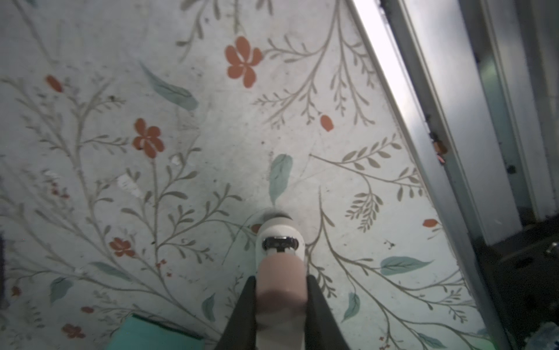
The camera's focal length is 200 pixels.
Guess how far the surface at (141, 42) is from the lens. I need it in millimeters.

92

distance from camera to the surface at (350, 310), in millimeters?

145

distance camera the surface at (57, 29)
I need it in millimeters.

91

